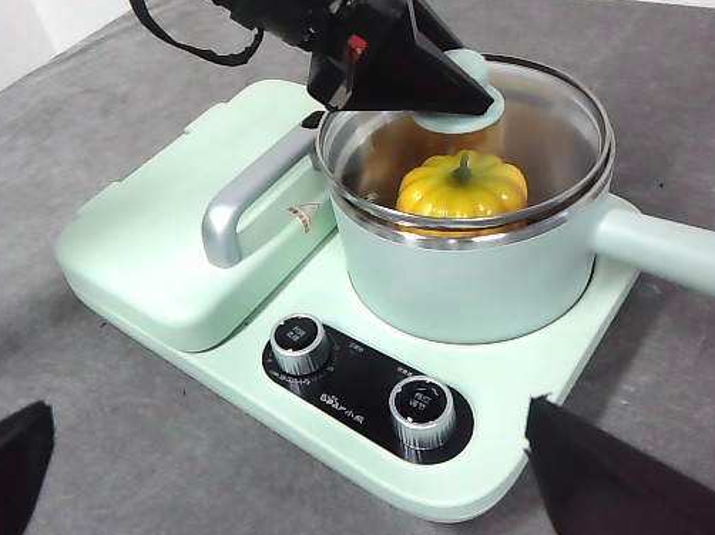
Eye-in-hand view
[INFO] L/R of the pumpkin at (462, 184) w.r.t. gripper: Right
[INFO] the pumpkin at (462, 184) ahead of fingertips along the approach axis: 28.2 centimeters
